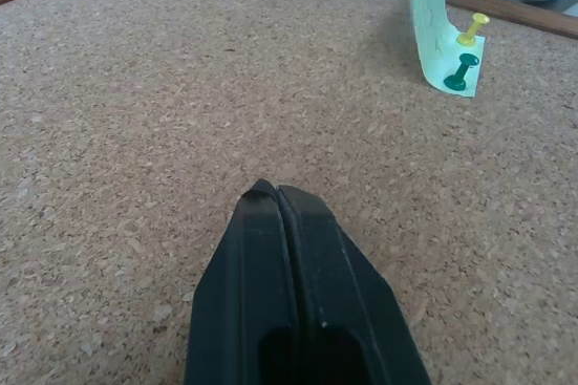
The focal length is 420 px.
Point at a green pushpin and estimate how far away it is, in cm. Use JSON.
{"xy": [455, 82], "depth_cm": 15.2}
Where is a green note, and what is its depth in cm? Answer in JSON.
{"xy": [439, 49], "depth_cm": 16.5}
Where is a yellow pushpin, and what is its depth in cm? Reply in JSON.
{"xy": [467, 39], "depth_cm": 17.4}
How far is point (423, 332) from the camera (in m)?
0.090
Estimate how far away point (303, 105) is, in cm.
14.6
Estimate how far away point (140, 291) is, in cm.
9.6
